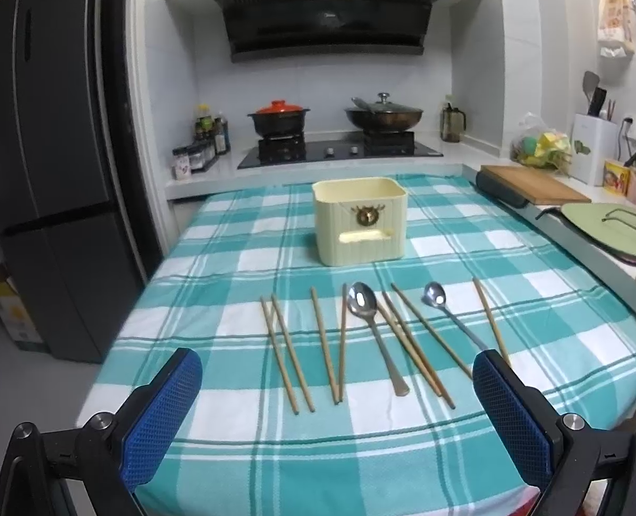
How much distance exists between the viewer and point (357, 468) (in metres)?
0.253

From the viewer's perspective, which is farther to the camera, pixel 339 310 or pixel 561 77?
pixel 561 77

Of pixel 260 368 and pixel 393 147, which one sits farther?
pixel 393 147

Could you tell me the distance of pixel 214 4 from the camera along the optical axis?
1.039 metres

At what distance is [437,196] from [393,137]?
44.6cm

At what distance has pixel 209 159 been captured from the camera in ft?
3.926

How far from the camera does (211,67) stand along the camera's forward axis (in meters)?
1.287

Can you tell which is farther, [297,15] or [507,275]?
[297,15]

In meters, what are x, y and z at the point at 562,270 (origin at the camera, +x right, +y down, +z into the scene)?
(0.471, 0.024, 0.497)

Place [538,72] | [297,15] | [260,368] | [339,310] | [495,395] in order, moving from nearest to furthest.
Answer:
[495,395]
[260,368]
[339,310]
[538,72]
[297,15]

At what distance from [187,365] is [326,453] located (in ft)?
0.764

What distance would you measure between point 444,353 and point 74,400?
1.602 meters

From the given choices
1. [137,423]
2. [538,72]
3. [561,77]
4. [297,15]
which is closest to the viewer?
[137,423]

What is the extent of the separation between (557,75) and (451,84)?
622mm

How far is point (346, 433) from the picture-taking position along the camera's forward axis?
290 mm

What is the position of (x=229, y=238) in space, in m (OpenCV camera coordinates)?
(-0.203, -0.045, 0.726)

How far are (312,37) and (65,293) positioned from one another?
1534 mm

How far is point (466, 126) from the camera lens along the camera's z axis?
131.5 cm

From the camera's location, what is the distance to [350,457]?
264mm

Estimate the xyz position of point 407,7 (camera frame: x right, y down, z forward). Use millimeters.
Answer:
(360, -1056, 1023)

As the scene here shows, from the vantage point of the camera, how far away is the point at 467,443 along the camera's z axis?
10.13 inches

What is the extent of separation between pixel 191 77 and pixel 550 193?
56.63 inches

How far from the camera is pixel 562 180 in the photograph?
0.848 m
